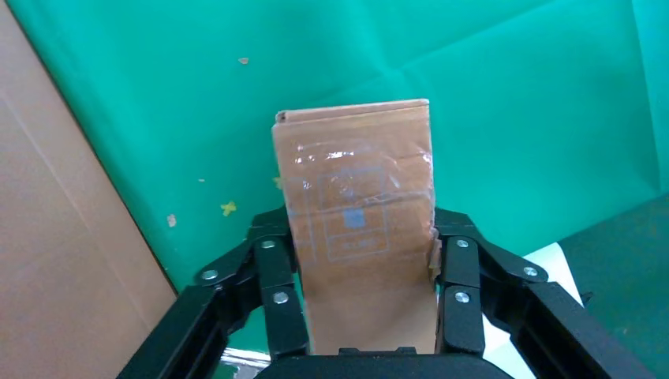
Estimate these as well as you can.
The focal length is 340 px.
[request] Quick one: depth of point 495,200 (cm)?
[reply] 25.2cm from the camera.
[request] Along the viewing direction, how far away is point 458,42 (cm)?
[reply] 21.8cm from the camera.
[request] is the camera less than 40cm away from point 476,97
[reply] yes
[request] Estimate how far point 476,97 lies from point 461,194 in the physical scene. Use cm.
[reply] Looks like 6.9cm.
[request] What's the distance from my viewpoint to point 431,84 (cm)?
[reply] It's roughly 22.4cm from the lens.
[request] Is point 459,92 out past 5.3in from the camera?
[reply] yes
